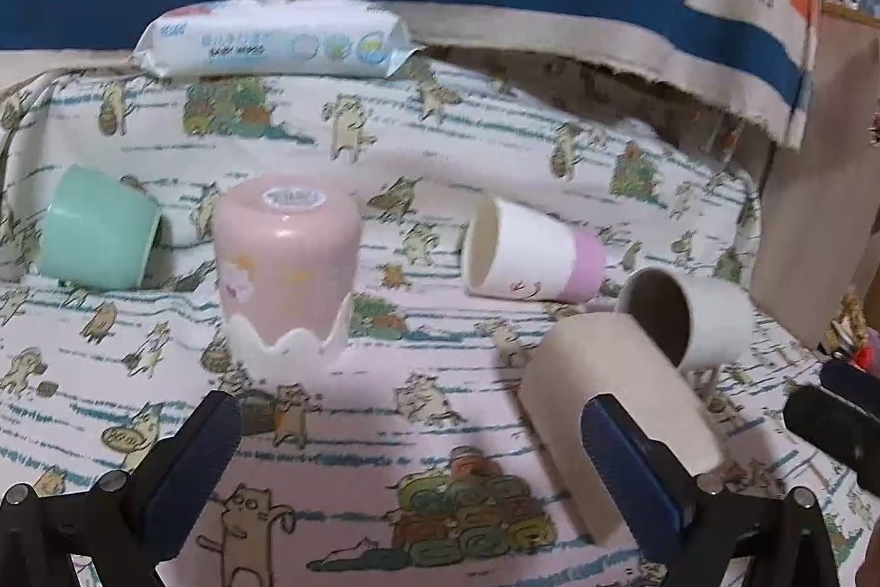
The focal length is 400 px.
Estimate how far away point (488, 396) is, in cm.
23.0
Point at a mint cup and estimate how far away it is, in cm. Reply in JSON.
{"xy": [99, 227], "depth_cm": 22.7}
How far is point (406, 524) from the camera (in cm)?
15.1
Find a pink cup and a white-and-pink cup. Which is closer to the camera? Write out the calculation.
Pink cup: at (286, 273), depth ≈ 18.7 cm
White-and-pink cup: at (528, 259), depth ≈ 29.0 cm
Comparison: 18.7 < 29.0
Closer to the camera: pink cup
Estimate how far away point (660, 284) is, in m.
0.264
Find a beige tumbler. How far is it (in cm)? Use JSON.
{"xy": [620, 363], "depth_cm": 16.8}
